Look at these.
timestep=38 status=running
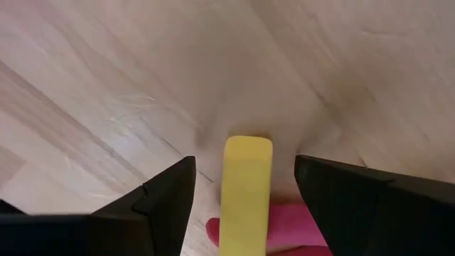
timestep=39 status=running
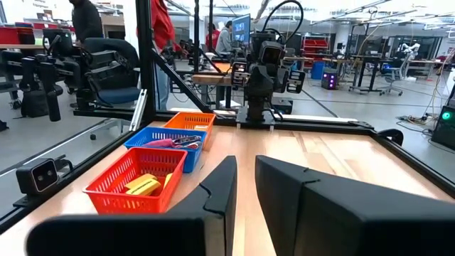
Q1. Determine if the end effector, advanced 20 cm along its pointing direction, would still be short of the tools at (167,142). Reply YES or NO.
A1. YES.

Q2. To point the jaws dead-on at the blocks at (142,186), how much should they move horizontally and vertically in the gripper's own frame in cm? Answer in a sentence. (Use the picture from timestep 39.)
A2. Lining the jaws up with the blocks at (142,186) requires a translation of 14.9 cm left and 17.0 cm down.

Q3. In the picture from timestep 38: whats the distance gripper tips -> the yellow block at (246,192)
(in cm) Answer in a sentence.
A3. Measured at the fingertips, my distance to the yellow block at (246,192) is 1.4 cm.

